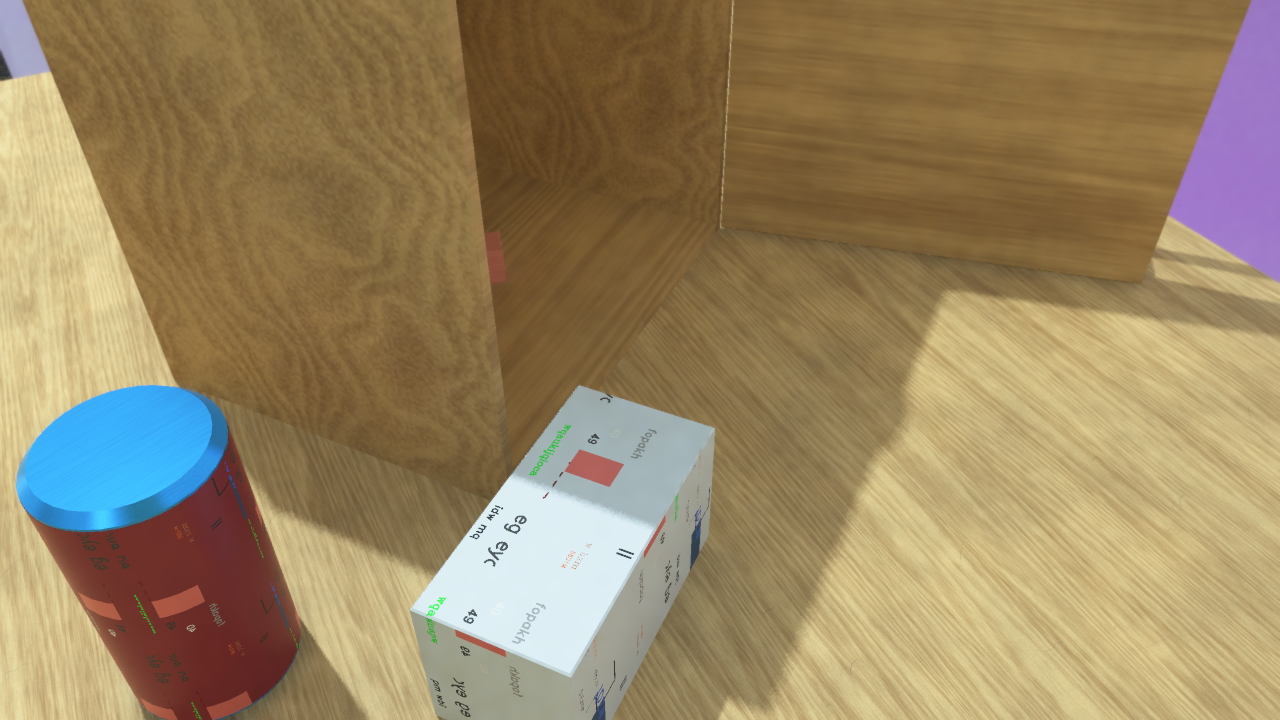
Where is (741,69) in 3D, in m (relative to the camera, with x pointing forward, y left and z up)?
(0.582, -0.057, 0.162)

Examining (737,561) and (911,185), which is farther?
(911,185)

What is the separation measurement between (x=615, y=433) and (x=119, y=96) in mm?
244

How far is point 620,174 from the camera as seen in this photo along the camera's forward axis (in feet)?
2.160

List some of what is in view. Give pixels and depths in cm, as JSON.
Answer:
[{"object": "box", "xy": [569, 566], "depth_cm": 37.2}]

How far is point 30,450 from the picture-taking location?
1.125 feet

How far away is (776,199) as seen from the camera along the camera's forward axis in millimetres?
630

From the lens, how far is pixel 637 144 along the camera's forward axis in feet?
2.095

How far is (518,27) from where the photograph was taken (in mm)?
625

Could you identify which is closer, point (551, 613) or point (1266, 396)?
point (551, 613)

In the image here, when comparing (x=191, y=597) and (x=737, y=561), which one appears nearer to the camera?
(x=191, y=597)

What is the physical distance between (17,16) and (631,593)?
3151mm

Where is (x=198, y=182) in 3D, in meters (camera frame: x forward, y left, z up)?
(0.437, 0.185, 0.074)

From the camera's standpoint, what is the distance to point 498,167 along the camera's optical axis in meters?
0.700

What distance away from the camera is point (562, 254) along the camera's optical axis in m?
0.626

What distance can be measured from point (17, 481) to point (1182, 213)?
7.205ft

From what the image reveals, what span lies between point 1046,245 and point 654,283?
0.749 feet

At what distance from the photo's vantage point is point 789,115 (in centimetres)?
59.2
